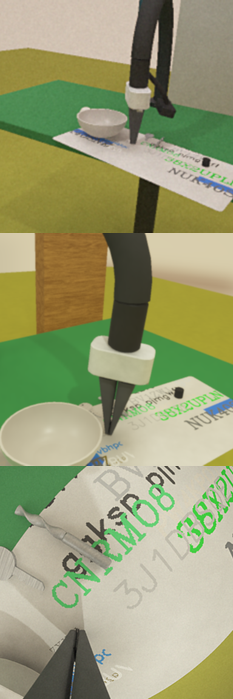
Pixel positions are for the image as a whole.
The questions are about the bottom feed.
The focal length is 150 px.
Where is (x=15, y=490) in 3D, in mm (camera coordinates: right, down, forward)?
(-70, -70, 75)

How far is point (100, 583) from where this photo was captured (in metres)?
0.100

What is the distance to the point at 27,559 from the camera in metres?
0.090

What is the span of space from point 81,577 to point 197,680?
1.715m

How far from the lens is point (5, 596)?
9.4cm

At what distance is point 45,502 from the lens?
8.2 centimetres

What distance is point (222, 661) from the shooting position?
1135mm

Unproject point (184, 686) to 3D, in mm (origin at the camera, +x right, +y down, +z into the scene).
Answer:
(751, 1018, 1142)

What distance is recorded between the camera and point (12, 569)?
87mm

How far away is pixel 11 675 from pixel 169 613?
0.419ft

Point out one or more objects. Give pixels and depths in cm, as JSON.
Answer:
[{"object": "key", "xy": [10, 568], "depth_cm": 8.6}]

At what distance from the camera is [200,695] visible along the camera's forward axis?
1282 millimetres

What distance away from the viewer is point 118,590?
0.103 meters
